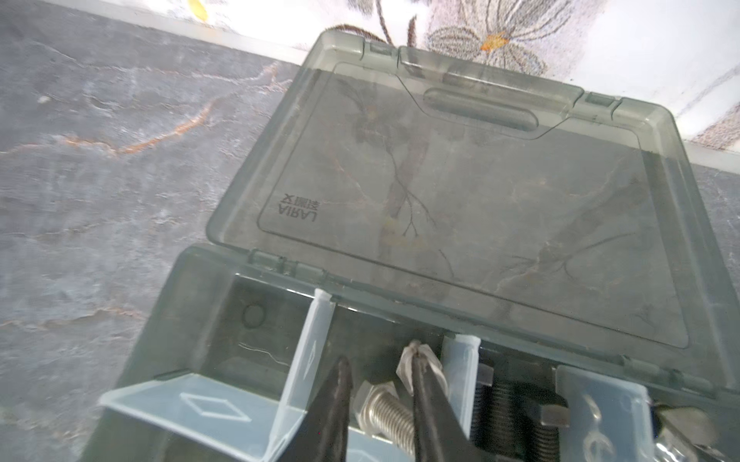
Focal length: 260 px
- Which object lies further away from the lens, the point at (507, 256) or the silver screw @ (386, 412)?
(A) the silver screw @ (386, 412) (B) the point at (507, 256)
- B
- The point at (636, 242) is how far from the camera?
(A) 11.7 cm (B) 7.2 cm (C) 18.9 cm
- C
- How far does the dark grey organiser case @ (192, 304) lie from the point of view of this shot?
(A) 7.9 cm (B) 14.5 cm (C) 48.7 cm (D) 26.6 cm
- B
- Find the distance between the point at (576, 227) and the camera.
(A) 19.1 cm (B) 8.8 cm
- A
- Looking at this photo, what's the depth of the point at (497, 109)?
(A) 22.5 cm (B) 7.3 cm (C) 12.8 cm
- A
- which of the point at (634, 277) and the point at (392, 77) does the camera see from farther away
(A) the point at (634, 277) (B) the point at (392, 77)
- B
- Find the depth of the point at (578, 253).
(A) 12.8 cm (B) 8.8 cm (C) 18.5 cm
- C
